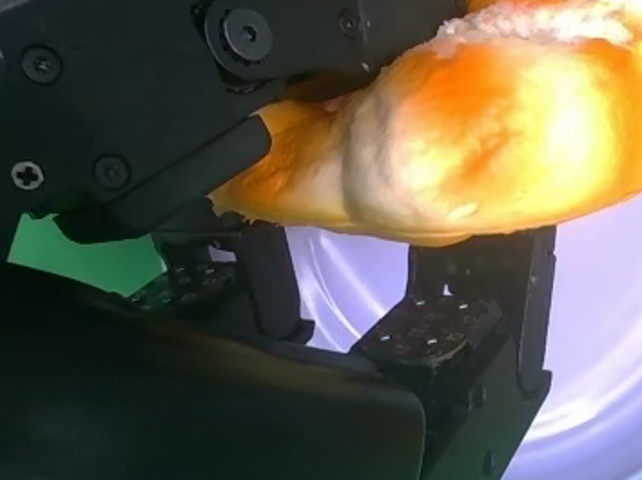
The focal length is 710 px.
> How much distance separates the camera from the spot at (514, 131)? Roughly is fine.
10 cm
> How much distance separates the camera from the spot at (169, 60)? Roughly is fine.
8 cm
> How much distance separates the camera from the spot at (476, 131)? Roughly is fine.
10 cm
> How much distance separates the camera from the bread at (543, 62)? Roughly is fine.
10 cm
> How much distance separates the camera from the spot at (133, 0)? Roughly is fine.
8 cm
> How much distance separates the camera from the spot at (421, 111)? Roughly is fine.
10 cm
